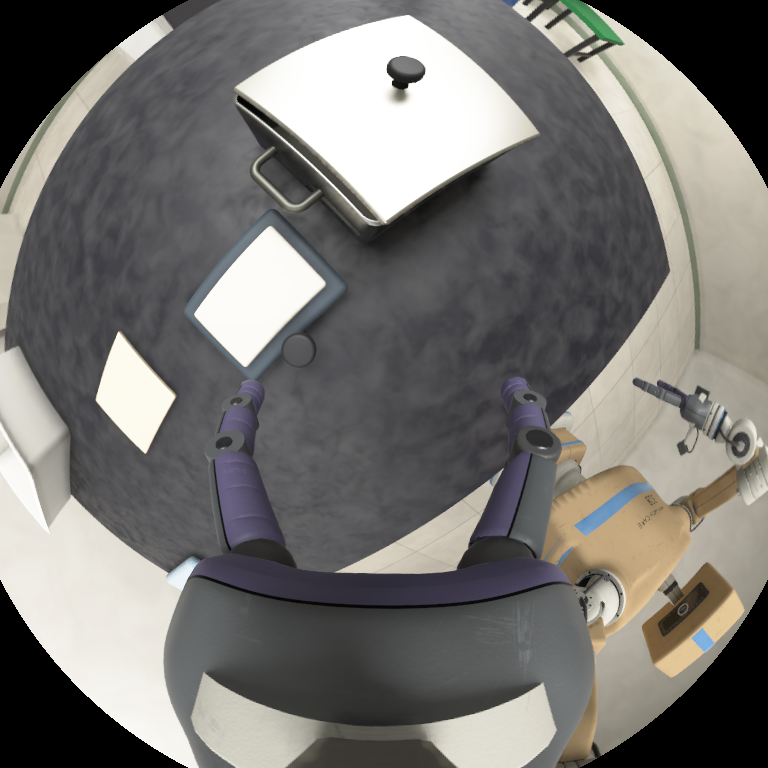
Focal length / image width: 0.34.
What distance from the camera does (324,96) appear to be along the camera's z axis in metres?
0.108

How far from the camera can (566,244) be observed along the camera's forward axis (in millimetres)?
287

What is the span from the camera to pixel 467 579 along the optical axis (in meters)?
0.037

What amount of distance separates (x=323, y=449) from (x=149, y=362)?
0.946 feet

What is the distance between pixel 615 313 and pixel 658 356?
2.574 meters

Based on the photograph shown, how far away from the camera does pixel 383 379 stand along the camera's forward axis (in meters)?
0.326

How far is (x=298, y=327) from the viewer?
0.263 meters

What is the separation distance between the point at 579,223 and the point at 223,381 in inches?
22.72

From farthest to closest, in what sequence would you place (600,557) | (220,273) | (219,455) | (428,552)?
(428,552), (600,557), (220,273), (219,455)

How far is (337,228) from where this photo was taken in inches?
9.74

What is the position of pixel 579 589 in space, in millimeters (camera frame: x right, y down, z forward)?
(290, 304, 218)

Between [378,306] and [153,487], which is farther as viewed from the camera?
[153,487]

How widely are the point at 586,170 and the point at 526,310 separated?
30.8cm

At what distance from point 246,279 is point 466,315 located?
0.852 ft

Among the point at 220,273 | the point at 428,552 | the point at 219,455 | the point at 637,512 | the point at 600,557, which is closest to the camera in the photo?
the point at 219,455

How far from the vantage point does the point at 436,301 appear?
0.297m

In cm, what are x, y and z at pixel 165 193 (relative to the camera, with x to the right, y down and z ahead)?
(-27.6, -24.1, 17.9)

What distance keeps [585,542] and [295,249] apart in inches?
24.21

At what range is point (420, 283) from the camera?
0.286 metres

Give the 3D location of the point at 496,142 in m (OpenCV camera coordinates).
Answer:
(0.097, -0.207, 0.139)

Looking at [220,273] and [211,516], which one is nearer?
[220,273]

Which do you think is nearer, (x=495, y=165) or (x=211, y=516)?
(x=495, y=165)

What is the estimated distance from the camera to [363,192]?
15.0 centimetres
